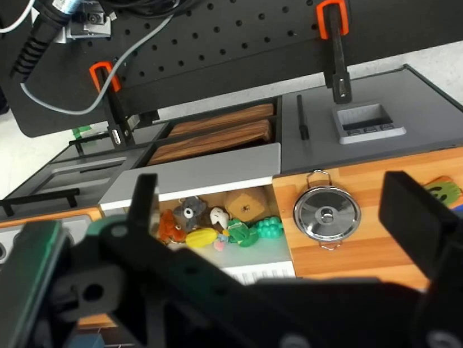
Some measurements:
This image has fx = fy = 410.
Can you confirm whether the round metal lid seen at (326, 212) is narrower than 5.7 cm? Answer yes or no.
No
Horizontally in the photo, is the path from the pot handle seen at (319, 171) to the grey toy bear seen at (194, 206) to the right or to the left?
left
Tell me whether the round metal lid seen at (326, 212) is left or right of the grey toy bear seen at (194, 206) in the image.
right
